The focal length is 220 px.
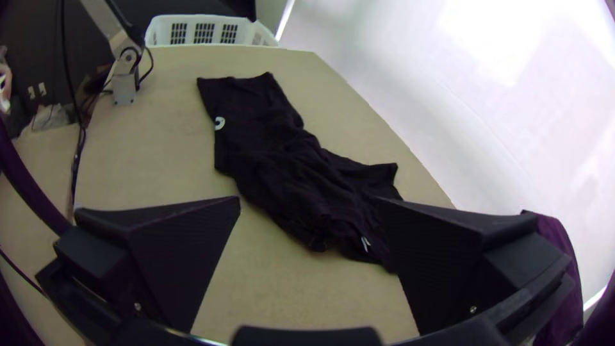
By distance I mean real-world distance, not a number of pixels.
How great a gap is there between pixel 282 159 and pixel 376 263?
22.0cm

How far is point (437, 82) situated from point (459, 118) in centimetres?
12.0

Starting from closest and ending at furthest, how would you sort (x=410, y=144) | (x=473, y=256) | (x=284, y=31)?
(x=473, y=256), (x=410, y=144), (x=284, y=31)

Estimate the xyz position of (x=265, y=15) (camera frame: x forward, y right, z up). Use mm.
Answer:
(1242, -280, 867)

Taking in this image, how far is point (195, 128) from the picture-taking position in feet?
1.217

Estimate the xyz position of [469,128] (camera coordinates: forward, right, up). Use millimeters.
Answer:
(468, 426, 49)

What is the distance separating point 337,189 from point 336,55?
688 mm

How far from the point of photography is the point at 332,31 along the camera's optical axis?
0.827 meters

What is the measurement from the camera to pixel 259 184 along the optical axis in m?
0.298

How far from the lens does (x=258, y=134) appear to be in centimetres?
38.4

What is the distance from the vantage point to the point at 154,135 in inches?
12.77

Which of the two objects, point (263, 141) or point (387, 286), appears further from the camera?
point (263, 141)

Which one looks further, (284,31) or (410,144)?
(284,31)

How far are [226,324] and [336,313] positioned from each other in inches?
5.55

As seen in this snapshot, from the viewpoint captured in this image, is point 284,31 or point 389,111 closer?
point 389,111

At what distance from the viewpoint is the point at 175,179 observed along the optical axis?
0.288m

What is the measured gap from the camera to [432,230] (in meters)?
0.060

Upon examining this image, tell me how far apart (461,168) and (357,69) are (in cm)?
49.6

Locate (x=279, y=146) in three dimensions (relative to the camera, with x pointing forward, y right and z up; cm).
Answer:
(36.5, -4.7, 0.1)

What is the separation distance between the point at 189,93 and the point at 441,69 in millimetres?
649

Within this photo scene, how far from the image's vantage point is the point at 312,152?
12.92 inches

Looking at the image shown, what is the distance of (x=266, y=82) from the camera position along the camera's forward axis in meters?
0.533

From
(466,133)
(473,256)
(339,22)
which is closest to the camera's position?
(473,256)
